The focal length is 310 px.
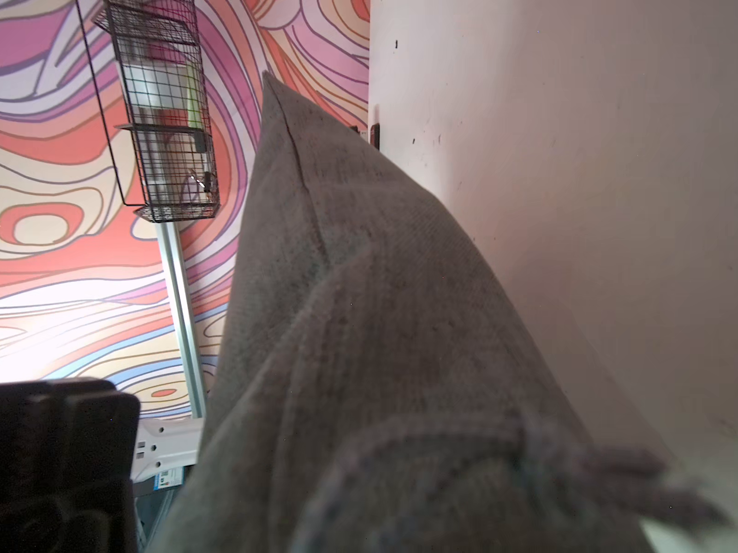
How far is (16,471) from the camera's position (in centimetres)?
9.3

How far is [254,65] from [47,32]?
295 mm

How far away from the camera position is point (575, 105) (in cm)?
14.6

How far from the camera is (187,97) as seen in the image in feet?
1.46

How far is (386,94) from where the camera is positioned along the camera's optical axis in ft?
1.48

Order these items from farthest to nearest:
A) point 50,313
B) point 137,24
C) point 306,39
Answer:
point 50,313
point 306,39
point 137,24

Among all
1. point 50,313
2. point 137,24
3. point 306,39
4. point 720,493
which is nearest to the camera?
point 720,493

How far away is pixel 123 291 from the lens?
62.5 centimetres

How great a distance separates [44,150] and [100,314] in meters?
0.28

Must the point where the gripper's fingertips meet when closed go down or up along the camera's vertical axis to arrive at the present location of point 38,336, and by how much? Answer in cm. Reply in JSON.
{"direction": "down", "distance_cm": 5.9}

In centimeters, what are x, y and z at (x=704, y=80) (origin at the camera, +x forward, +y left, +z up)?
(9.8, -11.1, 6.0)

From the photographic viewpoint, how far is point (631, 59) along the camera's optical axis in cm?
11.9

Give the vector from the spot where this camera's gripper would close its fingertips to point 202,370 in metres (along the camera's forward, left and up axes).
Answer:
(0.621, 0.379, -0.148)

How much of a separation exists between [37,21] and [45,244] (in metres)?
0.33

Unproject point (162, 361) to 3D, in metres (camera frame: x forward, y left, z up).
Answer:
(0.683, 0.442, -0.172)

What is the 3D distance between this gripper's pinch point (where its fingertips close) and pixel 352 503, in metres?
0.04

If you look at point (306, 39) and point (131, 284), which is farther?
point (131, 284)

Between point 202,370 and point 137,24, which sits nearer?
point 137,24

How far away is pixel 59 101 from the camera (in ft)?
1.69

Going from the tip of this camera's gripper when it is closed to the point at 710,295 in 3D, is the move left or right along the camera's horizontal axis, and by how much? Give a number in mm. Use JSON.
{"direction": "right", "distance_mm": 111}

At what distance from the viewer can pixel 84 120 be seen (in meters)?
0.53

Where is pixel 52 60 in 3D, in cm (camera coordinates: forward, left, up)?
(49.9, 49.3, 31.5)

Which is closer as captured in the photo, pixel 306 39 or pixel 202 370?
pixel 306 39

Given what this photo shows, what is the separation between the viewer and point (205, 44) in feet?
1.77

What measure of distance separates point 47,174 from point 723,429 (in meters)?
0.82

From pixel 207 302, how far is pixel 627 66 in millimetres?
724

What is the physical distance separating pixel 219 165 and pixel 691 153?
2.159 ft
